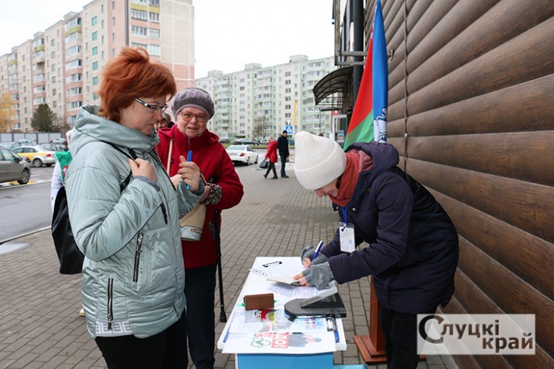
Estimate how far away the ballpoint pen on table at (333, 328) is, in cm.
183.4
